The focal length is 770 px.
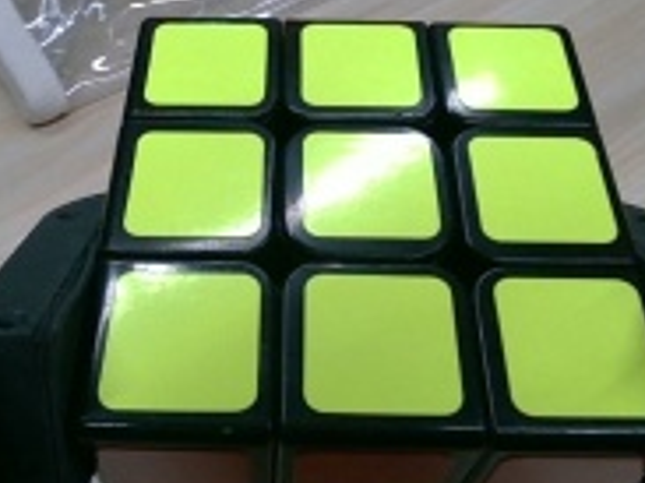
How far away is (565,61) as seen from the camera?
0.301ft

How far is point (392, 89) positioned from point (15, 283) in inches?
1.81

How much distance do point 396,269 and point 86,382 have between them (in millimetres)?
31

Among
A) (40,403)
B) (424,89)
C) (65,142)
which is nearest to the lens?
(40,403)

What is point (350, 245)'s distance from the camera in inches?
2.99

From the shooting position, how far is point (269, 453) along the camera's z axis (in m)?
0.067

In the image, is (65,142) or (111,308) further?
(65,142)

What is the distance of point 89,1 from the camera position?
0.219 m

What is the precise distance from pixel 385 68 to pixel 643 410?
0.046m

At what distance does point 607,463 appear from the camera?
0.228 ft

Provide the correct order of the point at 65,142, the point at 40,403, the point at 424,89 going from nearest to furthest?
1. the point at 40,403
2. the point at 424,89
3. the point at 65,142

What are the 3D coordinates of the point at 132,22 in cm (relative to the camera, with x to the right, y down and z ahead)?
(-5.5, -6.3, 21.5)

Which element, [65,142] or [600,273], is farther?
[65,142]

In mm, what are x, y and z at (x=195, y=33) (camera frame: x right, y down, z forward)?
(-15, -25, 91)

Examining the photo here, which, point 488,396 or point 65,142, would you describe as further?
point 65,142

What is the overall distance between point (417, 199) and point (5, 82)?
151mm

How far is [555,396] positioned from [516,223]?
0.018 m

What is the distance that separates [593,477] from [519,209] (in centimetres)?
2.6

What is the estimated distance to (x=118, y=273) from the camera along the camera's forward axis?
0.073m

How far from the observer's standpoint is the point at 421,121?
0.086 meters

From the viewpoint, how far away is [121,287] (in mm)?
72

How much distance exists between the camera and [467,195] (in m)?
0.080

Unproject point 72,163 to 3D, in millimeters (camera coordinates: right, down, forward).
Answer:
(-62, -19, 186)
